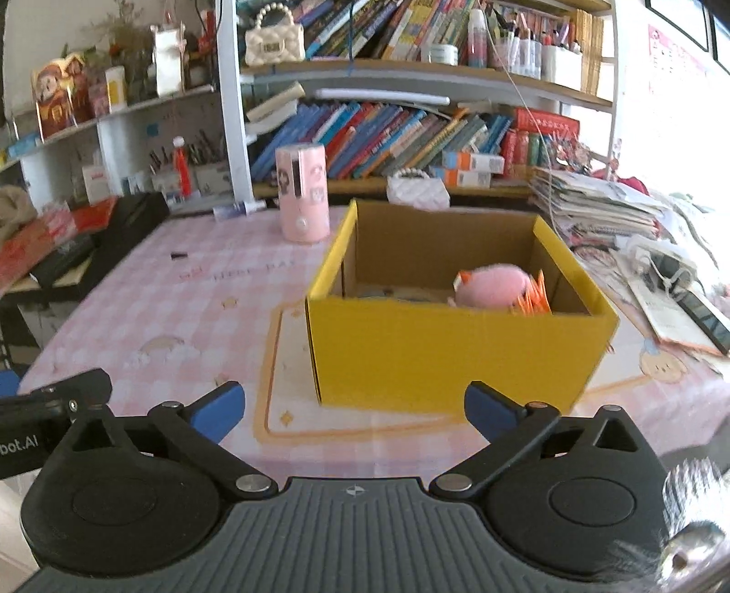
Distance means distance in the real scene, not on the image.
Question: Quick check: how far is the spot at pixel <320, 240> from the spot at pixel <411, 149>? Tell me briefly.
Answer: Around 36.7cm, point to point.

Question: Of the spot at pixel <411, 149> and the spot at pixel <532, 314>, which one is farther from the camera? Tell me briefly.
Answer: The spot at pixel <411, 149> is more distant.

Question: Estimate depth: the spot at pixel <136, 103>. Tell me briefly.
Answer: Its depth is about 66.4cm.

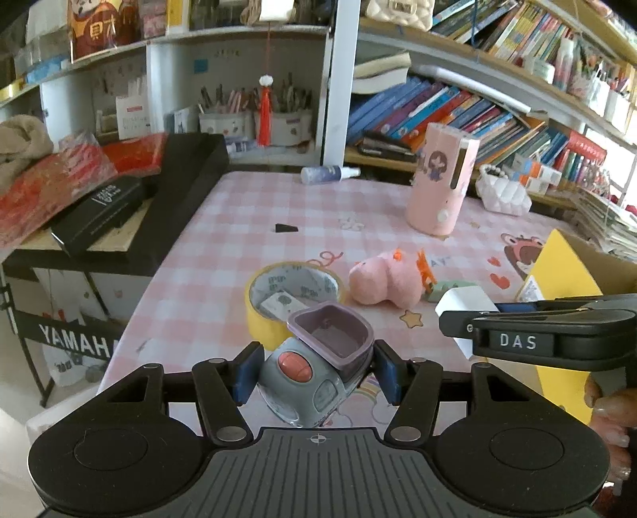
Question: Quick check: how far is the spot at pixel <276, 177> from the spot at pixel <482, 130>? Tell me briefly.
Answer: Around 49.8cm, point to point.

Question: Of the spot at pixel <396, 338> and the spot at pixel <475, 128>, which one is farther from the camera? Tell me briefly.
Answer: The spot at pixel <475, 128> is more distant.

Question: Estimate depth: the spot at pixel <276, 177>. Tell me briefly.
Answer: Its depth is about 55.3cm.

